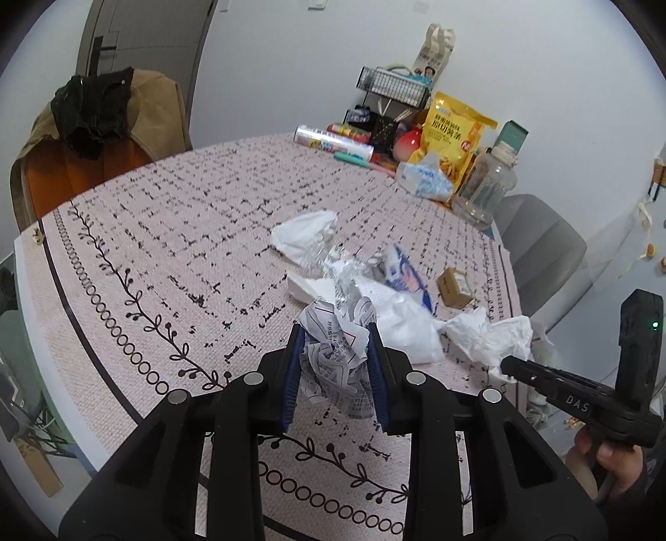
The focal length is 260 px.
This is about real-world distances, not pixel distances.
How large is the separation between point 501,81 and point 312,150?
2.713 feet

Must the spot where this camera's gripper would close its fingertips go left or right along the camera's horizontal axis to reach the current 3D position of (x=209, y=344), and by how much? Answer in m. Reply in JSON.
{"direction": "left", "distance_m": 0.095}

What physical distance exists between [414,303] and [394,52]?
108.8cm

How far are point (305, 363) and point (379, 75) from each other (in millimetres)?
985

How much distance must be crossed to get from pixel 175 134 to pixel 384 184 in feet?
1.77

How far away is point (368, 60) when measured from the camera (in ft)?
2.68

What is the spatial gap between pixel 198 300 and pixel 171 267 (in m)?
0.05

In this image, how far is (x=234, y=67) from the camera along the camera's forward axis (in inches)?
42.04

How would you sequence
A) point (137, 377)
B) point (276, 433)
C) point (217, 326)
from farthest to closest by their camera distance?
point (217, 326) > point (137, 377) > point (276, 433)

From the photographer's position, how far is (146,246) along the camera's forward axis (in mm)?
221

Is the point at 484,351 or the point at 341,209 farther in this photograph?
the point at 341,209

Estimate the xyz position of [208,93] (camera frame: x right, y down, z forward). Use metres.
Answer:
(-0.794, -1.120, 1.226)

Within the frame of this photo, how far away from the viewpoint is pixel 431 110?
1.994 ft

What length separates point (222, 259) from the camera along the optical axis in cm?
24.5

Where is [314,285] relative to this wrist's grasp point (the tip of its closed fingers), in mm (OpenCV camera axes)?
(-14, -20, 79)

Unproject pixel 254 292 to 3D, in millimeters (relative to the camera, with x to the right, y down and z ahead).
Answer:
(-72, 23, 229)

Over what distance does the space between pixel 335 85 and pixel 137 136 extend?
867 mm

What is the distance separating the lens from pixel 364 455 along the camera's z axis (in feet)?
0.48

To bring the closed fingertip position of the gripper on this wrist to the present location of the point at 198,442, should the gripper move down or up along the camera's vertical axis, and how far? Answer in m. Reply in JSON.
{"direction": "down", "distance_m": 0.018}

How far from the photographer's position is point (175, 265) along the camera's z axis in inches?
8.59

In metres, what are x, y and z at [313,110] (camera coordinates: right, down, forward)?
(-0.089, -0.743, 1.046)

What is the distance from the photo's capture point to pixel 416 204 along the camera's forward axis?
52.6 centimetres

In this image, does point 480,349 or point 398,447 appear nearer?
point 398,447

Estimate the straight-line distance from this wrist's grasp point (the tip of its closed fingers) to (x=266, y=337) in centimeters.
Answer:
9.0

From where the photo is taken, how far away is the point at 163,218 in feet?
0.85

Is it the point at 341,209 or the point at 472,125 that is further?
the point at 472,125

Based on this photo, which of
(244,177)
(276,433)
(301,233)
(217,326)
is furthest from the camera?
(244,177)
